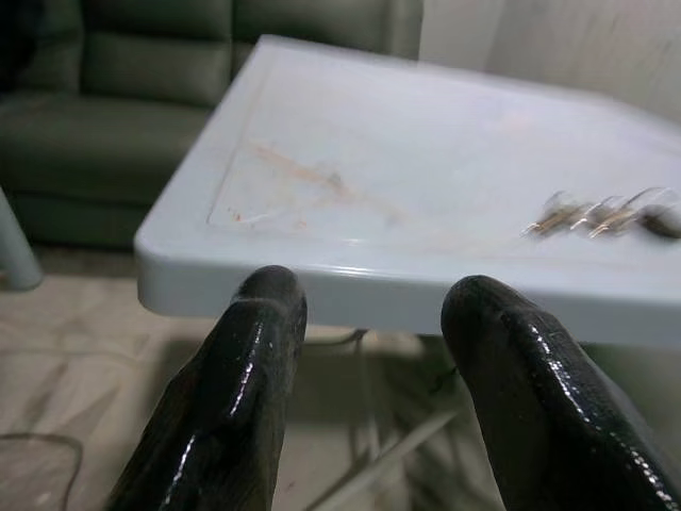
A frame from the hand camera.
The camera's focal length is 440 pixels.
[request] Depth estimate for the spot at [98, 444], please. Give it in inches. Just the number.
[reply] 33.5
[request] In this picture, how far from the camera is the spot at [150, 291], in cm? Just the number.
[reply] 25.4
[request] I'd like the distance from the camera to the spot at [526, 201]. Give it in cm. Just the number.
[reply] 37.7
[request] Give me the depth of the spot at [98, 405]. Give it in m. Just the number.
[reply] 0.911
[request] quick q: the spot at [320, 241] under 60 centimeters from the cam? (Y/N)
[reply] Y.
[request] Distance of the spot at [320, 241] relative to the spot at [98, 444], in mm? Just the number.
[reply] 838
